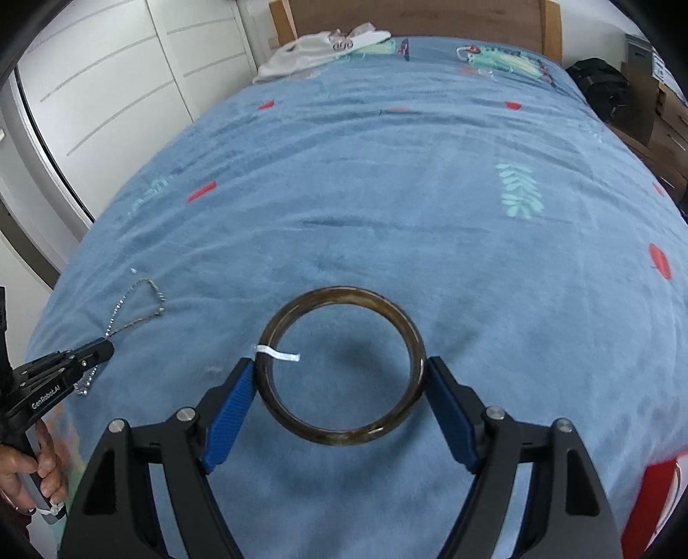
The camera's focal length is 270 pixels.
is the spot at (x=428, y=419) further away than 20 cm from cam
No
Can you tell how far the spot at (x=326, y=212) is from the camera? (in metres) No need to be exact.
Measured from the camera, the spot at (x=326, y=212) is 0.20 m away.
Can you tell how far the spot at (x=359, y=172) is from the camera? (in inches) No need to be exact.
The spot at (x=359, y=172) has a depth from the camera of 9 in.
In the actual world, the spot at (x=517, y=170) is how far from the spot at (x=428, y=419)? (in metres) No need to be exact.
The 3D distance between the spot at (x=517, y=170) and the spot at (x=428, y=419) comes to 0.25 m.
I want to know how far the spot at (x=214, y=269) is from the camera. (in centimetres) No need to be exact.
The spot at (x=214, y=269) is at a depth of 19 cm.
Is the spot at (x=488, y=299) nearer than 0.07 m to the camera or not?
No
